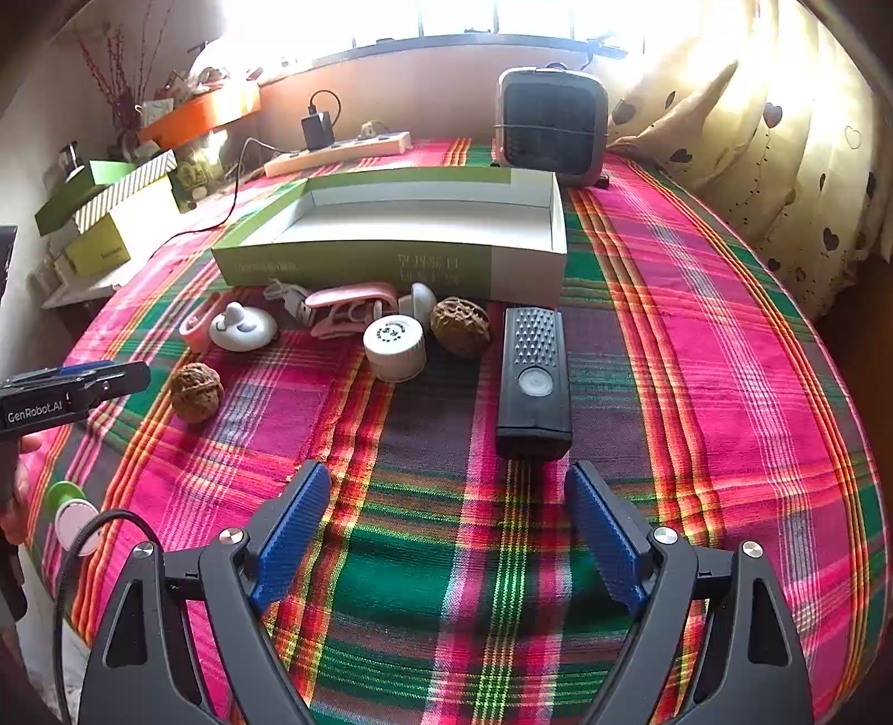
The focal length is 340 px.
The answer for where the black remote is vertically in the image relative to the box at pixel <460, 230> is down.
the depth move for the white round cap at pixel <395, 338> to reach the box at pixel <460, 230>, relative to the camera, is farther
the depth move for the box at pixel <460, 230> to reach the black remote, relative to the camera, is closer
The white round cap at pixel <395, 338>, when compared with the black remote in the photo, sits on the left.
